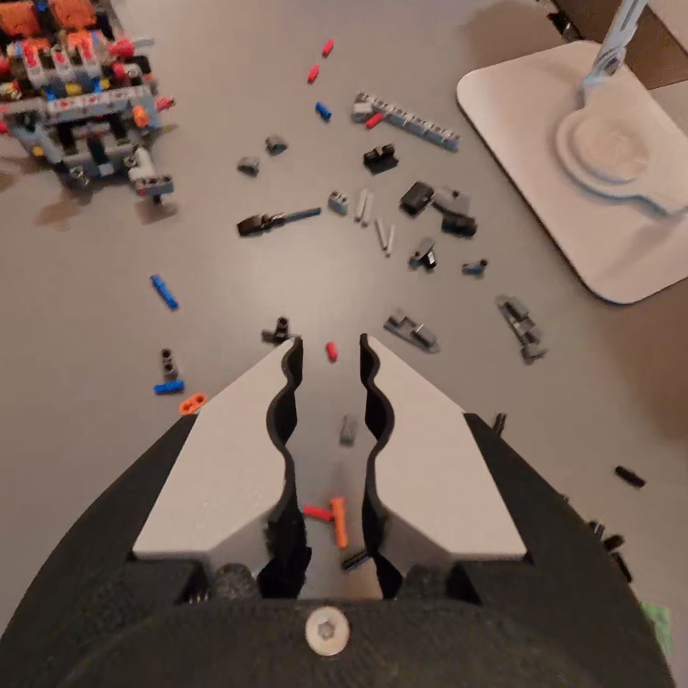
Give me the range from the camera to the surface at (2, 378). 7.8 in
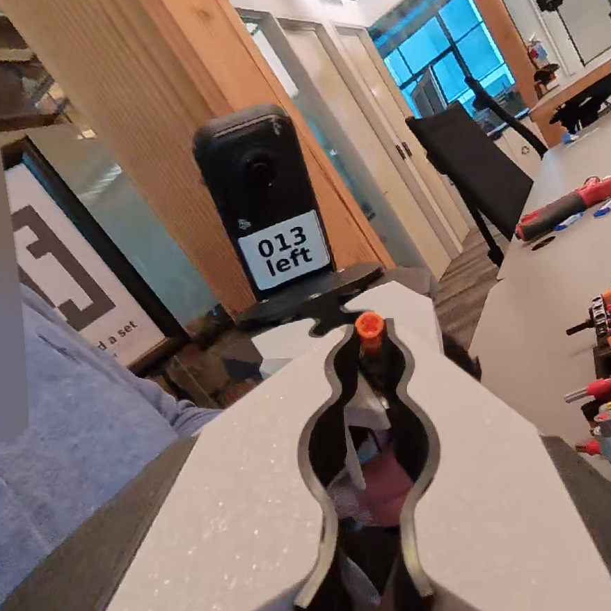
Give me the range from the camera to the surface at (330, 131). 182.1 in
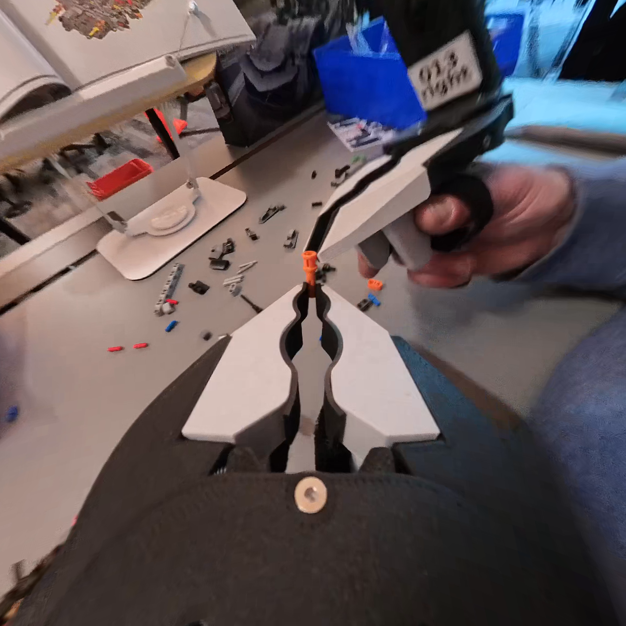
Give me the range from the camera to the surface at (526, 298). 9.7 in
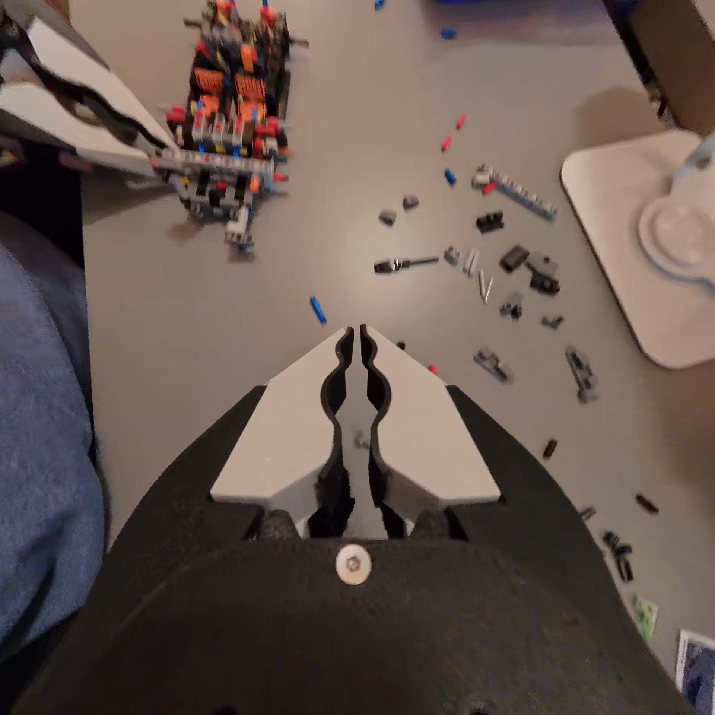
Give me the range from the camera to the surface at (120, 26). 12.0 in
